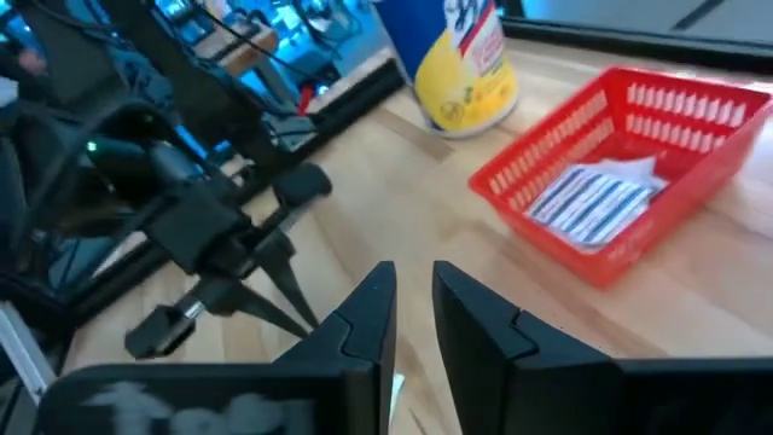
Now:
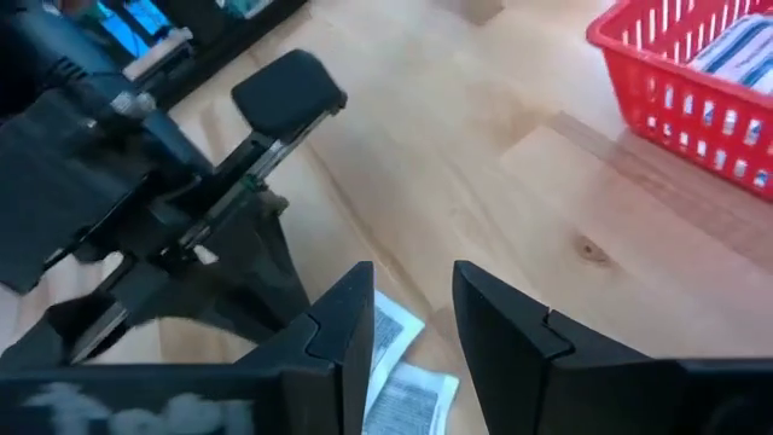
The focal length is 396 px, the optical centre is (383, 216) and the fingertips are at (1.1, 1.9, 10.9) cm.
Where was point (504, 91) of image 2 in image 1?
[448, 205]
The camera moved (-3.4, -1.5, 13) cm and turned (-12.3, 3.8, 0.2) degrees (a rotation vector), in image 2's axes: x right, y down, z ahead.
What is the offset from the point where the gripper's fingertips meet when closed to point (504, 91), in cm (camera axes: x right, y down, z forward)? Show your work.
Same point in image 1: (448, 205)
Lens distortion: small
Corrected for the turn = (448, 205) rotated by (12.3, -3.8, -0.2) degrees = (423, 118)
Shift in x = 423 - 504 = -81 px
Pixels from centre = 423 - 383 = 40 px
Depth = (focal length · move right - pixels from centre · move ahead) / shift = (396 · (-3.4) - 40 · 13) / (-81) = (-1346.4 - 520) / (-81) = -1866.4 / (-81) = 23.0 cm
Right of the camera = (x - centre x) · depth / focal length = (504 - 383) · 23.0 / 396 = 7.0 cm
Down from the camera = (y - centre y) · depth / focal length = (91 - 216) · 23.0 / 396 = -7.3 cm
Offset = (right, down, depth) - fingertips = (7.0, -7.3, 23.0) - (1.1, 1.9, 10.9) = (5.9, -9.2, 12.1) cm
Is that point where the fingertips would close? no
